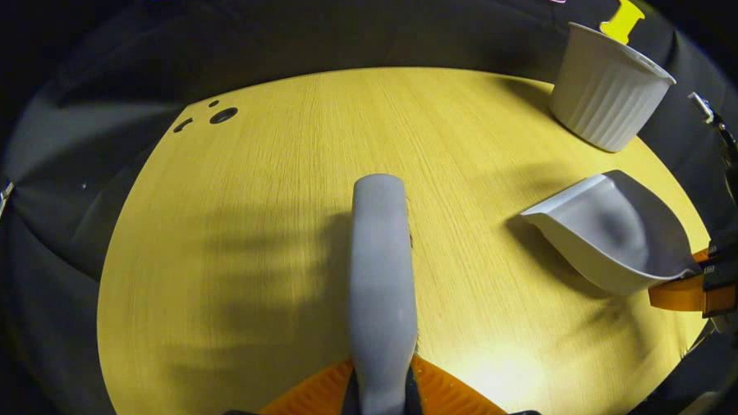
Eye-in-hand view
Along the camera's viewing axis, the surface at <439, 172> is 11 inches out.
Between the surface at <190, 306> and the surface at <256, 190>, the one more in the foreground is the surface at <190, 306>.
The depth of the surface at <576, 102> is 12 inches.
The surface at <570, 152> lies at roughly 13 inches from the camera.
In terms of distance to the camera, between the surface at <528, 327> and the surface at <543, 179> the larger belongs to the surface at <543, 179>.
